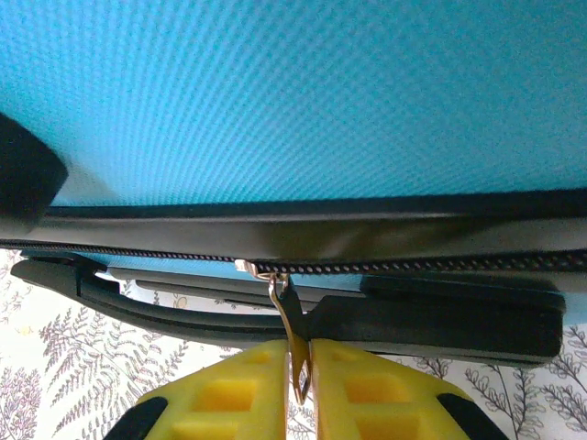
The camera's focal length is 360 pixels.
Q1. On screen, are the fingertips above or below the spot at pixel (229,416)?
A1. above

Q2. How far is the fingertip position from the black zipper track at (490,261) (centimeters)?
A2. about 5.2 centimeters

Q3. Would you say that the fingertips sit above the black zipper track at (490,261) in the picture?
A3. no

